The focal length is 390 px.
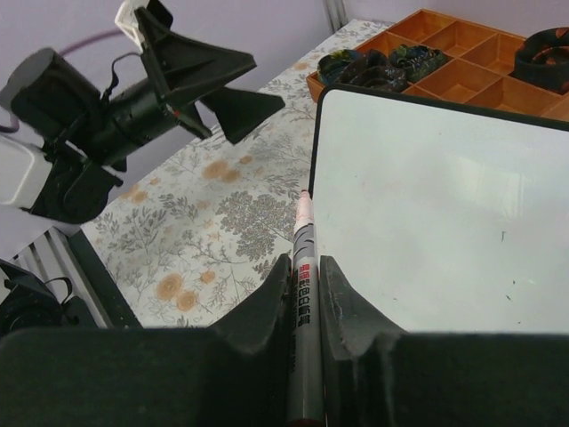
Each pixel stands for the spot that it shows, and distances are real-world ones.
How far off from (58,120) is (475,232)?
1.248ft

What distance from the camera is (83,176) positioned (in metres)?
0.388

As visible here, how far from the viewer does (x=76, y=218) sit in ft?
1.317

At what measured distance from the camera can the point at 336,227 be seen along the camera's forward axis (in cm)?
38.2

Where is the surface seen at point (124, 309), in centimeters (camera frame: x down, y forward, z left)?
(12.8, 52.8, 21.4)

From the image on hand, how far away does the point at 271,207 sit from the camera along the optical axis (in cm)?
55.2

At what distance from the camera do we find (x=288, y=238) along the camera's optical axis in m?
0.504

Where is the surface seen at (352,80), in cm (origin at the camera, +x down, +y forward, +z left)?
(-20.4, 58.4, -10.5)

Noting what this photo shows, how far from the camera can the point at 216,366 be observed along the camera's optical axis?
40 millimetres

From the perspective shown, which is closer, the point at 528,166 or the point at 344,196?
the point at 528,166

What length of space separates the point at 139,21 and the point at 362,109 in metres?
0.213

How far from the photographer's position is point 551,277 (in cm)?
24.9

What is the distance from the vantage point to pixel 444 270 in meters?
0.307

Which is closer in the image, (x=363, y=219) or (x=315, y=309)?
(x=315, y=309)

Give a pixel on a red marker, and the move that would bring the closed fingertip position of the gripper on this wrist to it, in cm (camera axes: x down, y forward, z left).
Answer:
(303, 258), offset (-0.3, -0.2, 0.2)

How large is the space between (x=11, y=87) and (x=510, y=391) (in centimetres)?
43.3

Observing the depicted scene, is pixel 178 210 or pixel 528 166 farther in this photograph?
pixel 178 210

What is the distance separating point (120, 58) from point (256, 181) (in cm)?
29.9
